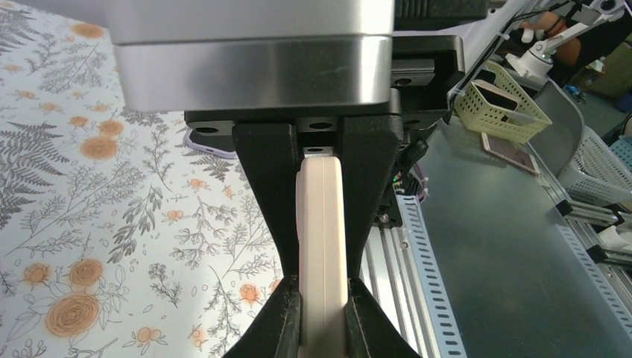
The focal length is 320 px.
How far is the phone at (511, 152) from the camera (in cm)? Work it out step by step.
Real span ≈ 15.5 cm
Opposite edges: (482, 138), (536, 165)
Span in the image = sqrt((536 - 482)^2 + (165 - 138)^2) = 60 px
Depth = focal length * real span / span in the image = 320 * 15.5 / 60 = 82.7 cm
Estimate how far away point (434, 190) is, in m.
0.60
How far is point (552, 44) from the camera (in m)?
1.15
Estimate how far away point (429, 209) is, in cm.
56.1
